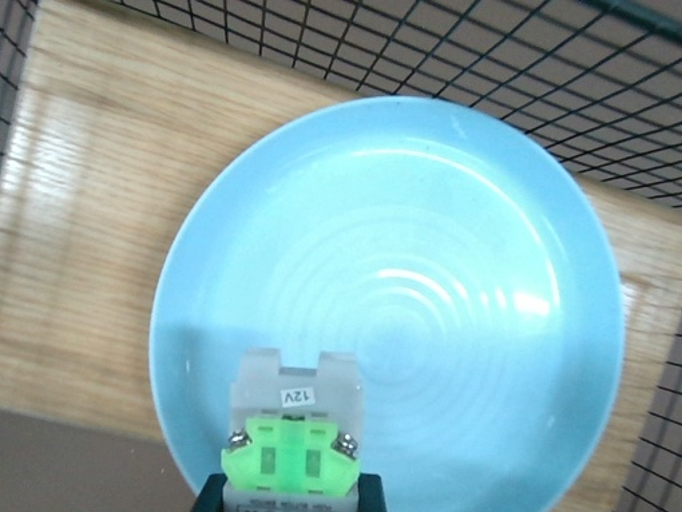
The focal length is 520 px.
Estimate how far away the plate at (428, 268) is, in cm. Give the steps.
Physical size ≈ 18.3 cm
Edge pixels: (169, 256), (619, 376)
Apparent size = √((619 - 169)² + (376 - 256)²) = 466 px
Depth = focal length · physical size / apparent size = 520 · 18.3 / 466 = 20.4 cm
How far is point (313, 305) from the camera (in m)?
0.200
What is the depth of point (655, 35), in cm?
19.3
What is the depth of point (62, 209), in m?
0.186
